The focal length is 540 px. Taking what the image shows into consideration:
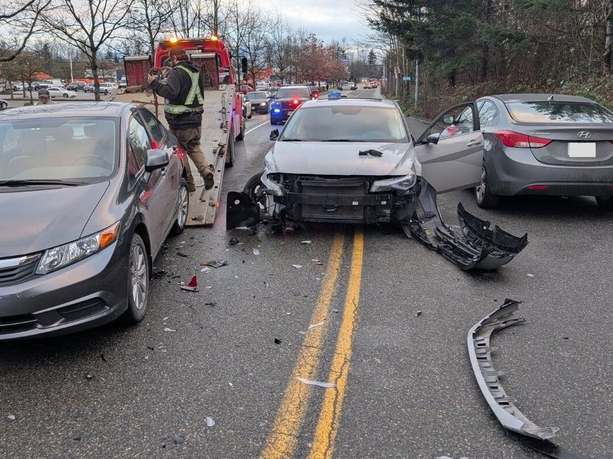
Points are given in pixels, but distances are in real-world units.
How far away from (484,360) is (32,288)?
9.32 ft

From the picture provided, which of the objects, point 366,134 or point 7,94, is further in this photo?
point 7,94

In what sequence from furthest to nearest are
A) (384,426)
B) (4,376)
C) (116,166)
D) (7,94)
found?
(7,94), (116,166), (4,376), (384,426)

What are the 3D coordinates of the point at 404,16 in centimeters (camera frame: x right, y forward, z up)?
(495, 2715, 1079)

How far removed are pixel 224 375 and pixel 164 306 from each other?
1286 mm

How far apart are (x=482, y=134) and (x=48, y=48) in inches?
2381

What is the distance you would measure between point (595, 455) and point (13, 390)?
323 cm

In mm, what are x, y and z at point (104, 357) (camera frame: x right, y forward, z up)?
(-1358, 3611, -863)

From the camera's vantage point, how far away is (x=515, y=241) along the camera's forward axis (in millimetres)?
5332

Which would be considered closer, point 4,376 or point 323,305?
point 4,376

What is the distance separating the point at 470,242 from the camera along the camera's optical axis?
223 inches

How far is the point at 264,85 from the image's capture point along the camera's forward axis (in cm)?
7207

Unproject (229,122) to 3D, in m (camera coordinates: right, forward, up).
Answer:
(-1.61, 11.21, 2.24)

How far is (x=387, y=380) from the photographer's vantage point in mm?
3300

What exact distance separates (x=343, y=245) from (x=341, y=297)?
154cm

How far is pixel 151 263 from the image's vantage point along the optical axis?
4.49 m

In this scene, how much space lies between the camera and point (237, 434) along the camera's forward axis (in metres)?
2.79

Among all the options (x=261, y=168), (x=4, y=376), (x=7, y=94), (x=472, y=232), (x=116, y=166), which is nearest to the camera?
(x=4, y=376)

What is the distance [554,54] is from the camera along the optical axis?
59.6 feet

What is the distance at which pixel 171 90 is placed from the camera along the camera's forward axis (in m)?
7.54

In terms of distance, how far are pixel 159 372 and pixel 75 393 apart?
1.63ft

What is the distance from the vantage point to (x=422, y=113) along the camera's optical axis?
29660mm

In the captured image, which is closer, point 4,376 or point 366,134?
point 4,376
